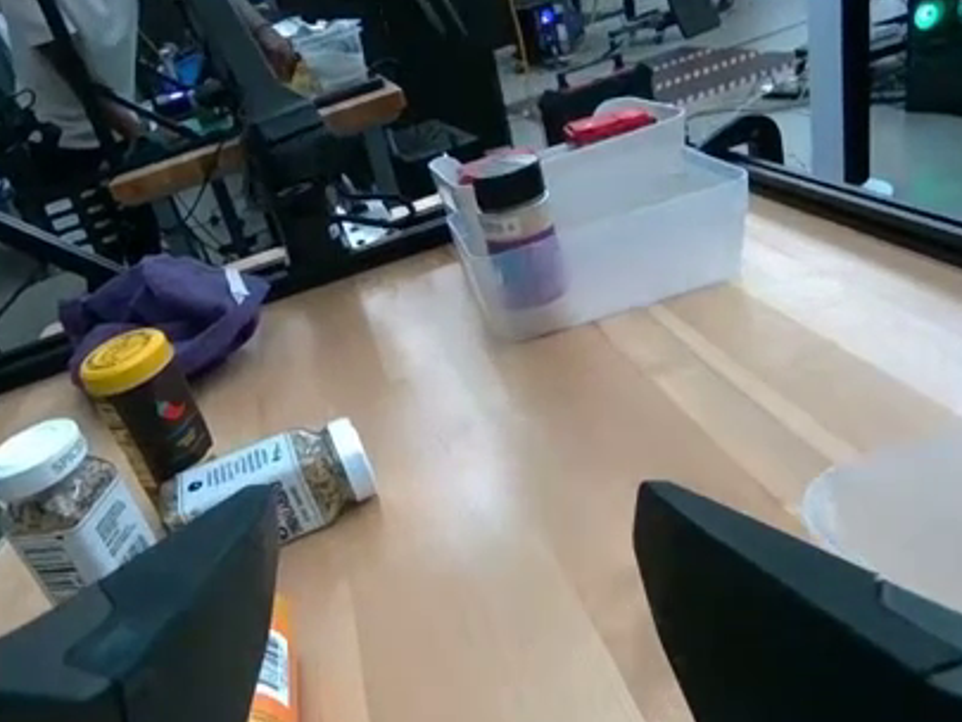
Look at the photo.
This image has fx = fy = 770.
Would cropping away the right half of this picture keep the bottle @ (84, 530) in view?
yes

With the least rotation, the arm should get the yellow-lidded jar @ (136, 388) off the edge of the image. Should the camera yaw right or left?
right

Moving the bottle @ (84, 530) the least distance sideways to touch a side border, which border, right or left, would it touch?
left

